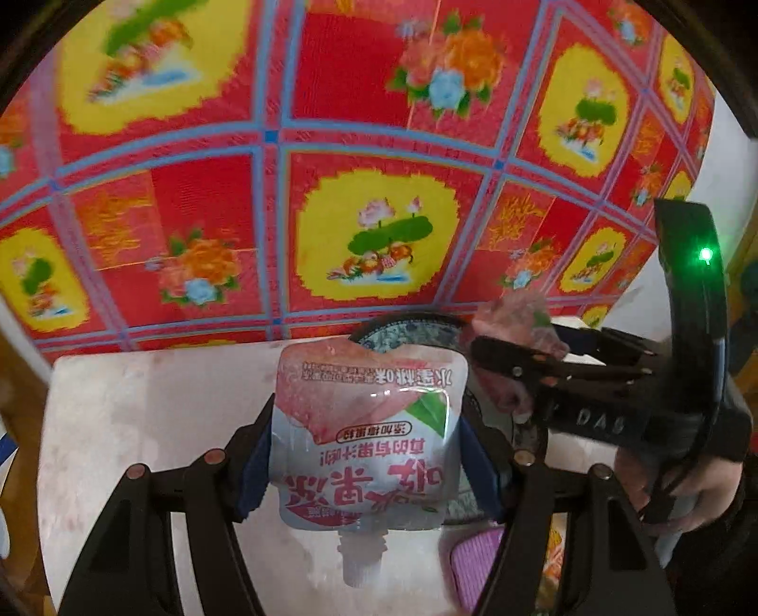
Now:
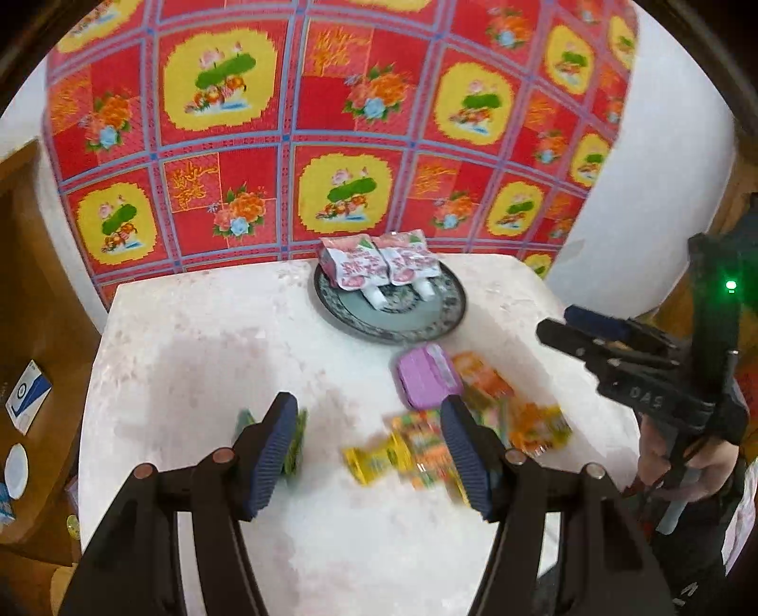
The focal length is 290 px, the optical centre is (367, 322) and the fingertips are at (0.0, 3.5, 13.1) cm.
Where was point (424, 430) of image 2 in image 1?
out of view
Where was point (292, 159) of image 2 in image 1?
[283, 178]
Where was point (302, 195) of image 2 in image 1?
[302, 243]
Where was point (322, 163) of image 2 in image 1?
[341, 187]
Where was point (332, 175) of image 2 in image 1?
[359, 208]
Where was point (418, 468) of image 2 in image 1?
out of view
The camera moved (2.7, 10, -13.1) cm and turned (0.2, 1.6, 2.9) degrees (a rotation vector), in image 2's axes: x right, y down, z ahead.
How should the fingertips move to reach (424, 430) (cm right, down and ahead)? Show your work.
In image 1: out of view, so can't triangulate
Estimated depth ≈ 20.6 cm
Right of the camera ≈ 4.3 cm
Down from the camera ≈ 8.2 cm
From the fingertips = (right, down, depth) - fingertips = (4.3, 8.2, 20.6) - (0.0, 3.5, 13.1) = (4.3, 4.7, 7.5) cm
Would the fingertips close on that exact spot? no
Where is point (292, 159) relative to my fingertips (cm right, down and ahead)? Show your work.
In image 1: (283, 178)
Lens distortion: too large to triangulate
Estimated depth ≈ 27.2 cm
Right of the camera ≈ -8.1 cm
Down from the camera ≈ -17.7 cm
From the fingertips = (right, down, depth) - fingertips = (-8.1, -17.7, 27.2) - (0.0, 3.5, 13.1) = (-8.1, -21.2, 14.1) cm
Would the fingertips close on that exact spot? no
